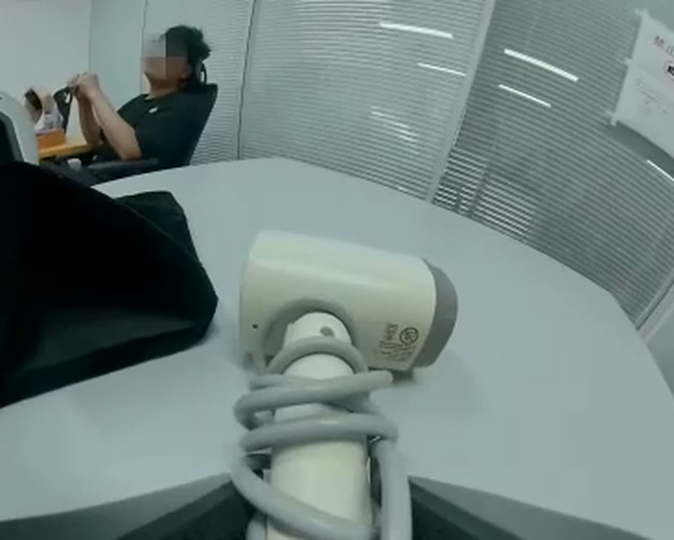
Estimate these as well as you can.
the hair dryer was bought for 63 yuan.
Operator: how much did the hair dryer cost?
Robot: 63 yuan
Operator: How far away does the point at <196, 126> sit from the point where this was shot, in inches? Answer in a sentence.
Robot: In this image, the depth of the point at <196, 126> is roughly 36.5 in.
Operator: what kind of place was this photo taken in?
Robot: it looks like an office or meeting room with glass partitions and blinds.
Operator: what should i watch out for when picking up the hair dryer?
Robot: mind the cord wrapped around its handle so it doesn't come loose or snag.
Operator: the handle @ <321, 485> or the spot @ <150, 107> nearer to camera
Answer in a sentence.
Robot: Between the handle @ <321, 485> and the spot @ <150, 107>, the one more in the foreground is the handle.
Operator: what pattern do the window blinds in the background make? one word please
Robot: stripes
